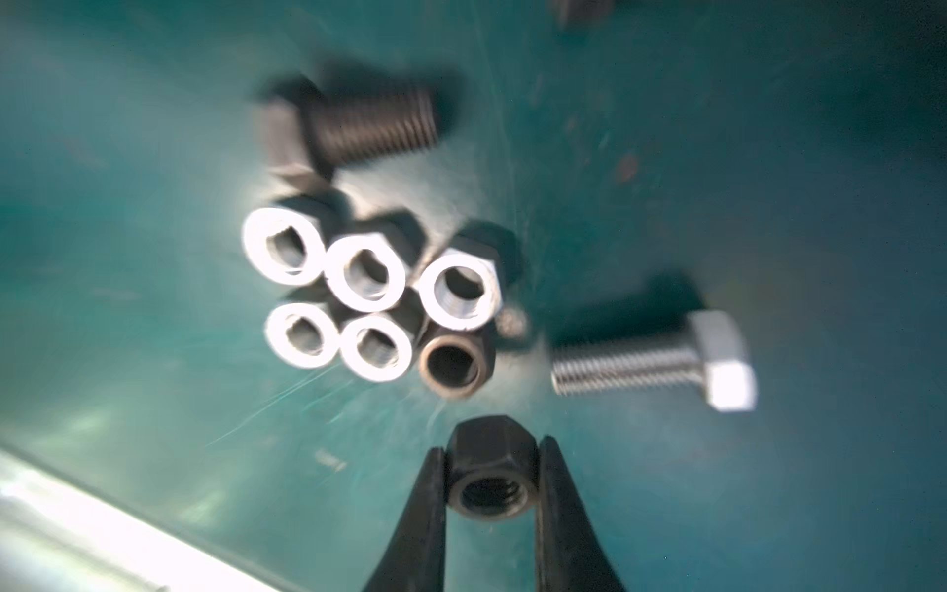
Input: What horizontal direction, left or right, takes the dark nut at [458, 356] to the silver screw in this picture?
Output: right
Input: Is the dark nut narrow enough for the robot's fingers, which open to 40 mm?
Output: Yes
